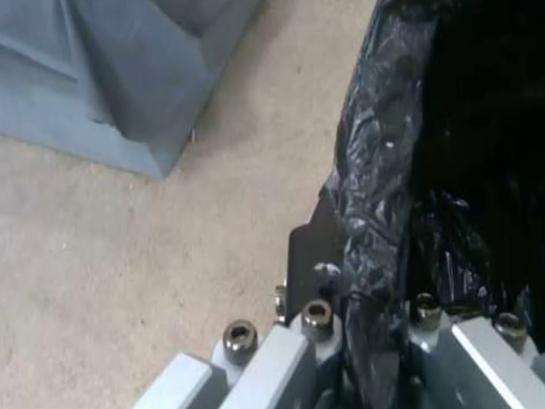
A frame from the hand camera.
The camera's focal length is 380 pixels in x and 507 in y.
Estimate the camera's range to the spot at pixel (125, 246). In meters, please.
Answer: The depth is 0.579 m.
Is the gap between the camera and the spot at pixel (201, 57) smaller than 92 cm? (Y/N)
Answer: Y
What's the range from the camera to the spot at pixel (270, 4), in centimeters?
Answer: About 78.9 cm from the camera.
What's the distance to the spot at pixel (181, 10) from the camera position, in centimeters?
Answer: It's about 49.9 cm away.
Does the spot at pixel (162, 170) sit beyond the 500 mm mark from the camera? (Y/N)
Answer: Y
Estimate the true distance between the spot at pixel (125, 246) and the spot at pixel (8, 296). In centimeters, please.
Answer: It comes to 18.2 cm.
